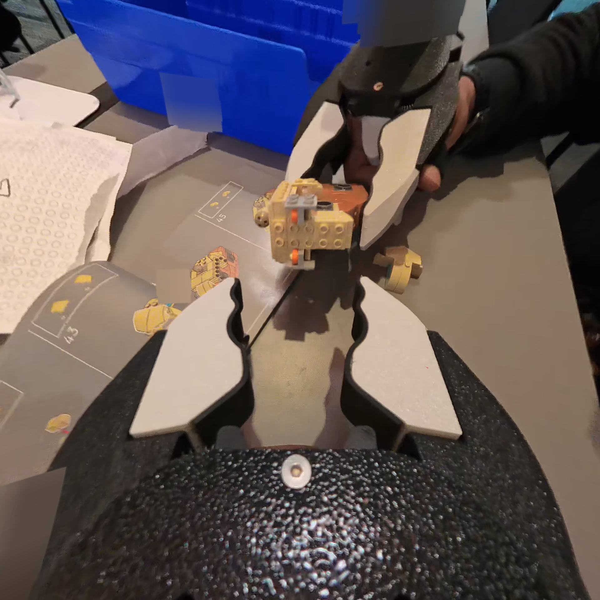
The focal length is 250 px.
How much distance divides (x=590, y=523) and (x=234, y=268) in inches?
11.90

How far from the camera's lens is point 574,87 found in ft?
0.919

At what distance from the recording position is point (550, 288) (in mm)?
243

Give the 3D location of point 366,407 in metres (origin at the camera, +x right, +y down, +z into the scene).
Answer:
(0.018, 0.029, 0.067)

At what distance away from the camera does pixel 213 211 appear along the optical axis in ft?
0.838

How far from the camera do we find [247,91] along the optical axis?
0.842ft

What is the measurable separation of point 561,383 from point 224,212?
328 mm

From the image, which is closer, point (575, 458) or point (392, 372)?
point (392, 372)

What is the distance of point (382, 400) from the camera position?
67 mm

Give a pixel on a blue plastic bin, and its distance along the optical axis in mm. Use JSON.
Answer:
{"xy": [201, 55], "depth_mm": 244}

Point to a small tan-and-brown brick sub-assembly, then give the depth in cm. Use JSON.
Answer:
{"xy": [399, 266], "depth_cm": 22.2}

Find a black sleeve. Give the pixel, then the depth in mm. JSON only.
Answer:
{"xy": [528, 91], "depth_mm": 269}

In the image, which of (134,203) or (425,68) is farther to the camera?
(134,203)

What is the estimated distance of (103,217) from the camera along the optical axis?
22.5 centimetres

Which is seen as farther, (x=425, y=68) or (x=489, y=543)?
(x=425, y=68)

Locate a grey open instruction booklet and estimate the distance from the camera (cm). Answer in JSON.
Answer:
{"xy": [194, 233], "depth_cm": 24.0}

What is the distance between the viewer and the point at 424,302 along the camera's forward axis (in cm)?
22.6

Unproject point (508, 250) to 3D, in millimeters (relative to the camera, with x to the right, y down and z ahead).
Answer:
(217, -52, 262)

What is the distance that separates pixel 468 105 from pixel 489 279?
156 millimetres

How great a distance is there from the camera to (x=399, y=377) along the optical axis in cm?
7.3

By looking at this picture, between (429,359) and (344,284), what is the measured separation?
0.506 feet
